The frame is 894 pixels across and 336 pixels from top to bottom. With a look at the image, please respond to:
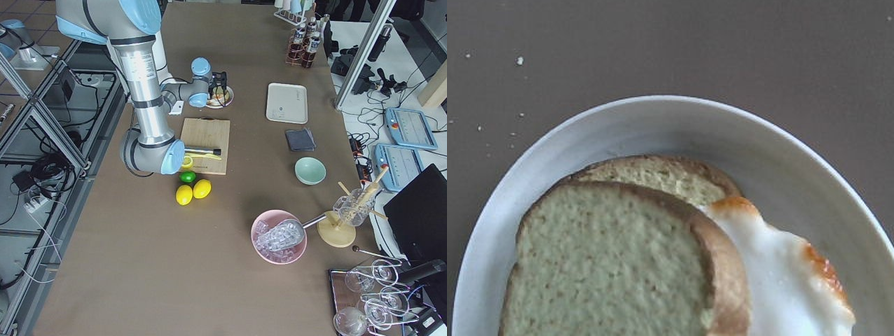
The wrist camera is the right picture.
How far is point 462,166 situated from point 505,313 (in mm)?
105

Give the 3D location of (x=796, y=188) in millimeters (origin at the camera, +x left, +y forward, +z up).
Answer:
(-46, 197, -7)

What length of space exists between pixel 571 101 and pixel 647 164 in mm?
69

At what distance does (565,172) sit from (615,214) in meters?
0.063

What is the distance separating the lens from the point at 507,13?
28.9 cm

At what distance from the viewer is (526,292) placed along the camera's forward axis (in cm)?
21.1

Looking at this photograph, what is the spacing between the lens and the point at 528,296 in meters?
0.210

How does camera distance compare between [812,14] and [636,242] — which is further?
[812,14]

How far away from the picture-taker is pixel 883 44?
200mm

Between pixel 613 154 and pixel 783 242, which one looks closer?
pixel 783 242

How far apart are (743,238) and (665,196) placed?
3.0cm

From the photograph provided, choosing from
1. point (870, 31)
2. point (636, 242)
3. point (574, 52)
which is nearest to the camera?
point (636, 242)

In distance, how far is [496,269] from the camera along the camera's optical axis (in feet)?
0.814

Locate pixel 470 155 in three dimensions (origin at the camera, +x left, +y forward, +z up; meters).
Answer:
(0.110, 0.290, 0.007)

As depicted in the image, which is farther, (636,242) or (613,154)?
(613,154)

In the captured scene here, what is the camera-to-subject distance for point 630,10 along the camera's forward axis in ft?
0.828

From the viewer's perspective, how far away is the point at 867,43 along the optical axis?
0.665 ft

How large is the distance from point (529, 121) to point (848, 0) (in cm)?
15.9

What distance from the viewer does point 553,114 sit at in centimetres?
26.7

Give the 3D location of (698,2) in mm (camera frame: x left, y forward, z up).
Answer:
(-12, 236, 73)

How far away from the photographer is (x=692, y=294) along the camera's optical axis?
16.4 centimetres

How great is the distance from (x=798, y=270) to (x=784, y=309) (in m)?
0.013

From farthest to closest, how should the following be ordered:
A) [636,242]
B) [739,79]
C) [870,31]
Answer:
[739,79] → [870,31] → [636,242]
